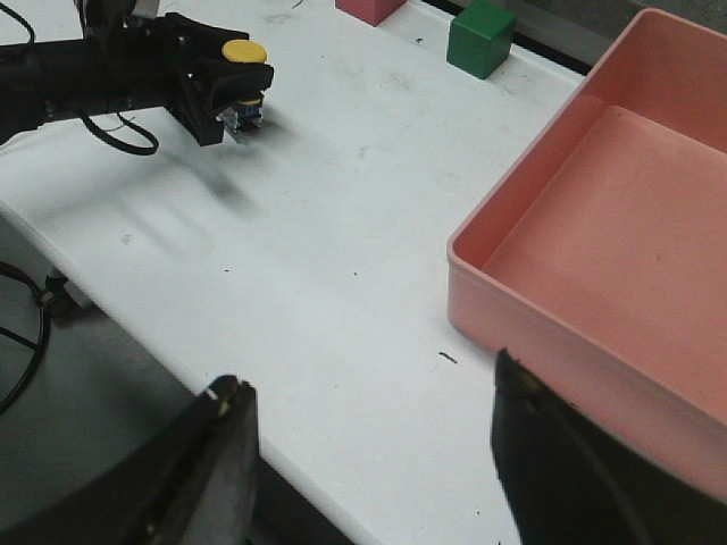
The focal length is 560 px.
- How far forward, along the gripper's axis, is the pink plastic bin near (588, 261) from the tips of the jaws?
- 33.1 centimeters
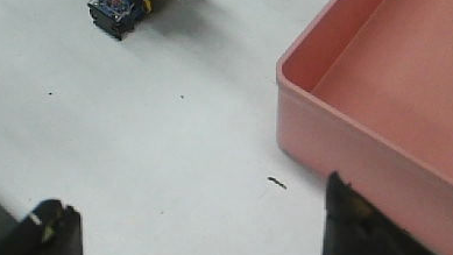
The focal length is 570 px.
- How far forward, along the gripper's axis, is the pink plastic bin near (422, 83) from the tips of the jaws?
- 33.1 centimeters
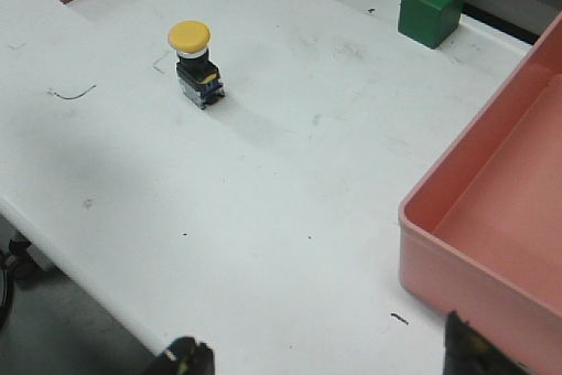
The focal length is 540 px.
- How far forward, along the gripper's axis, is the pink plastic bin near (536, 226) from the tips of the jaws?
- 33.2 centimeters
